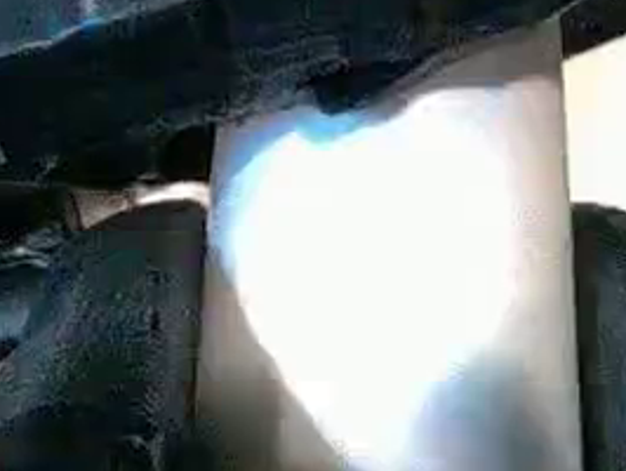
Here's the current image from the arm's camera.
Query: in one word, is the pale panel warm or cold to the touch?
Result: unknown
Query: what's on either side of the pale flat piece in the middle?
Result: dark, rough-looking parts
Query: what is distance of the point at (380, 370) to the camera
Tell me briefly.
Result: Close to 3.3 inches.
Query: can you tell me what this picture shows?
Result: it's a blurry close-up of a pale flat surface with a big blown-out white glare on it, surrounded by dark parts above and at the sides.
